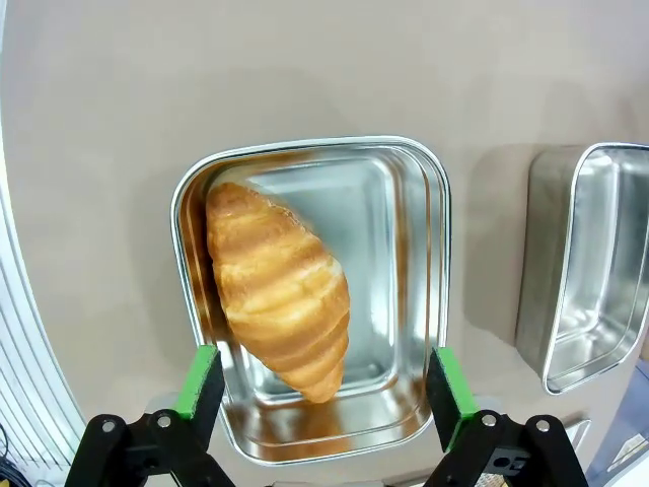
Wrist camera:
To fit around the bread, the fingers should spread 0.07 m.
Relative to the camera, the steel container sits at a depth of 0.18 m.
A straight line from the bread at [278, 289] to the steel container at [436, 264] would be 0.08 m long.
